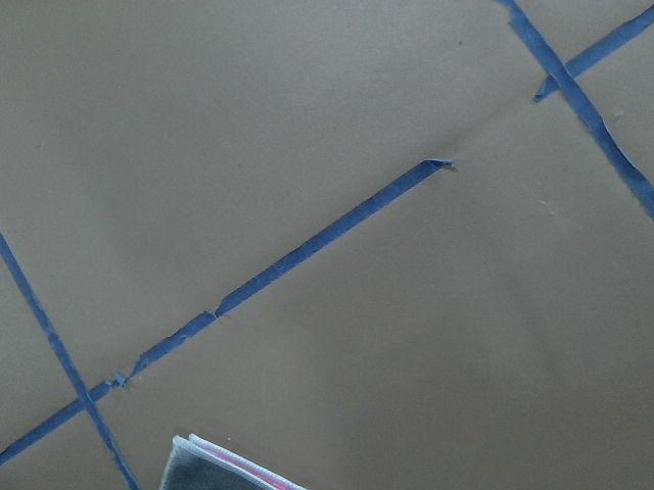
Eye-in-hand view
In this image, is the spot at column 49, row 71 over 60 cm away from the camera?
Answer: Nope.
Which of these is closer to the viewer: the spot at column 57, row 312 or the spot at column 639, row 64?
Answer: spot at column 639, row 64
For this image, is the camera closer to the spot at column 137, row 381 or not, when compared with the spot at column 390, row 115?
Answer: Nope.
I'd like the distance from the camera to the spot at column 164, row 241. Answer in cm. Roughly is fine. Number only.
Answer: 35
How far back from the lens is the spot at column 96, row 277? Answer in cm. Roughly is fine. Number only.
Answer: 36
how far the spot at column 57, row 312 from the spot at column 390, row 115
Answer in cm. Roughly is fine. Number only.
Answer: 30
